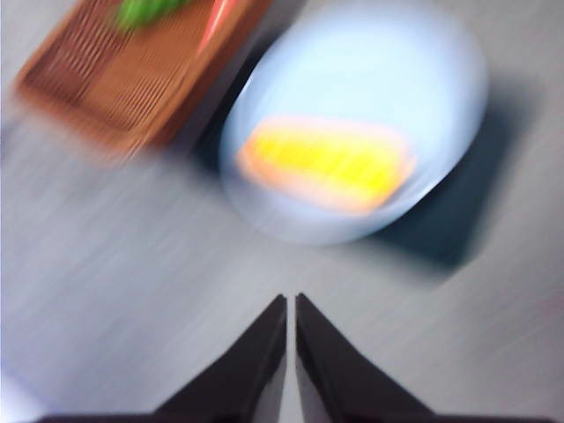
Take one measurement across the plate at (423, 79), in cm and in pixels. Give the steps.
Actual span ≈ 27.5 cm
Opposite edges: (245, 217), (454, 20)
Apparent span = sqrt((454 - 245)^2 + (217 - 20)^2) = 287 px
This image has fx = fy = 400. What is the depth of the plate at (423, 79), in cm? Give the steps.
Depth = focal length * actual span / apparent span = 400 * 27.5 / 287 = 38.3 cm
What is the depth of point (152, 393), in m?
0.32
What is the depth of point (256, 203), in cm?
36.1
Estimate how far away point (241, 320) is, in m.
0.32
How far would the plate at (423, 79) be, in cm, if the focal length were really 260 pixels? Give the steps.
Depth = focal length * actual span / apparent span = 260 * 27.5 / 287 = 24.9 cm
